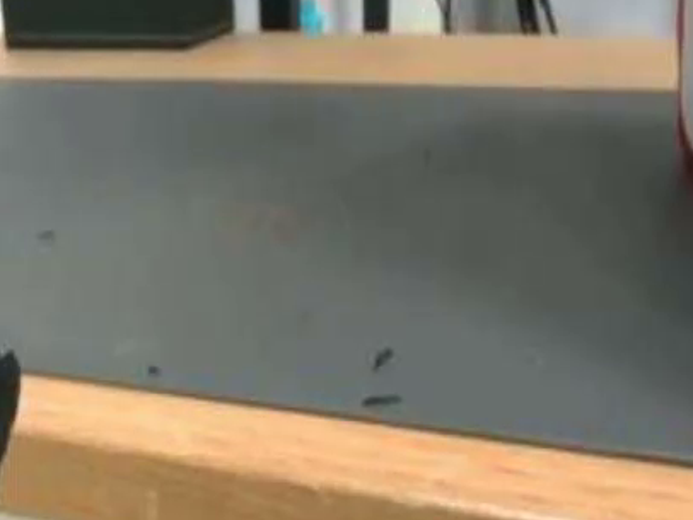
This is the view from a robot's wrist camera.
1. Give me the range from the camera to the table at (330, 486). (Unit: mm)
approx. 228 mm
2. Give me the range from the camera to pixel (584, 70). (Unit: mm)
approx. 652 mm
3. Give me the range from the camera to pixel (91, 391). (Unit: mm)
approx. 267 mm
